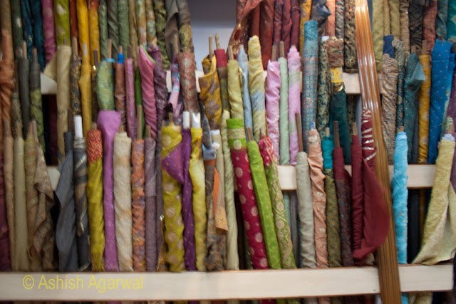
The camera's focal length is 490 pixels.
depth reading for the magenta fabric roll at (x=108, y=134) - 2.53 metres.
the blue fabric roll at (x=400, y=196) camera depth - 2.64 metres.
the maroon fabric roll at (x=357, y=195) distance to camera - 2.60 metres.
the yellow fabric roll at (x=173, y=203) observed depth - 2.50 metres.
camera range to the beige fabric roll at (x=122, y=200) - 2.53 metres.
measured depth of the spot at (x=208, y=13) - 3.09 metres.
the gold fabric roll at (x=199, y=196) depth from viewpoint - 2.51 metres.
